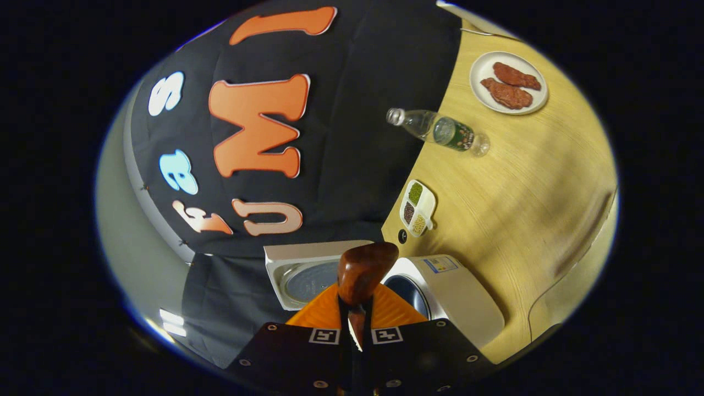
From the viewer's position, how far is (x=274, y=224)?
68.2 centimetres

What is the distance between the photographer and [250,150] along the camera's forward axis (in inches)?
17.78

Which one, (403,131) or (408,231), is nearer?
(403,131)

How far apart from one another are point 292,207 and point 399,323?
0.620 m

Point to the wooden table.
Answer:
(522, 181)

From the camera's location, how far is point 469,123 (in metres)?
0.318

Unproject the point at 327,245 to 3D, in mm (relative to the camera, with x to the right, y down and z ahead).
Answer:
(-40, 77, 265)

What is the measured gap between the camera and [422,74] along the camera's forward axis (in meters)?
0.342

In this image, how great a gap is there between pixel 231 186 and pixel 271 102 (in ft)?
1.156

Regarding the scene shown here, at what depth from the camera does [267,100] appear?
363 mm

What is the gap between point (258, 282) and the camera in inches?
31.86

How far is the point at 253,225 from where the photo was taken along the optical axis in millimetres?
663

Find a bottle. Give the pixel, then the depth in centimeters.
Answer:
(440, 129), 24.9 centimeters

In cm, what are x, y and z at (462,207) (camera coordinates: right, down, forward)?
(26.9, 1.6, 37.6)

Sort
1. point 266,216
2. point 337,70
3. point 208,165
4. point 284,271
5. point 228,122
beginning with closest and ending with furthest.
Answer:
point 284,271, point 337,70, point 228,122, point 208,165, point 266,216

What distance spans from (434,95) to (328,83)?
12.14 inches

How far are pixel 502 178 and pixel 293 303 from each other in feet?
1.674

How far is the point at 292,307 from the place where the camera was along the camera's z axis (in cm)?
29.6

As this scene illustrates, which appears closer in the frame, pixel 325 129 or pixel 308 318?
pixel 308 318
